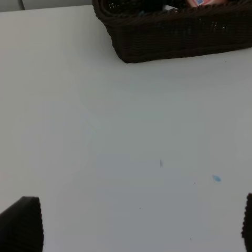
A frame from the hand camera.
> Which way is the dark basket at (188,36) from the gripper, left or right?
Pretty sure it's right.
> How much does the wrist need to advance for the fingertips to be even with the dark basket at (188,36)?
Roughly 420 millimeters.
